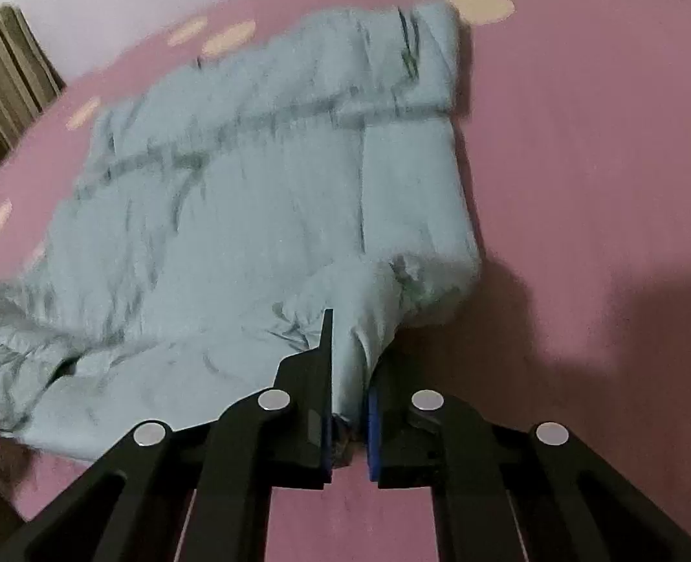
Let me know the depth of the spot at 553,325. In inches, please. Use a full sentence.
Seen from the camera, the spot at 553,325 lies at a depth of 7.7 inches.
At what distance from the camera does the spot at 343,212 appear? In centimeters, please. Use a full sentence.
The distance between the lens and the spot at 343,212 is 26.5 centimeters.
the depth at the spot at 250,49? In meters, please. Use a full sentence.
In camera coordinates, the spot at 250,49 has a depth of 0.489 meters.
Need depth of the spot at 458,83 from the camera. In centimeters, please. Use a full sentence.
From the viewpoint of this photo, the spot at 458,83 is 32.6 centimeters away.
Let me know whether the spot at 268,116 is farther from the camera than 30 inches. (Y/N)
N
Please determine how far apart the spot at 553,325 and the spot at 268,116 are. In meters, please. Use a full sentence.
The direct distance between the spot at 553,325 and the spot at 268,116 works out to 0.319 meters.
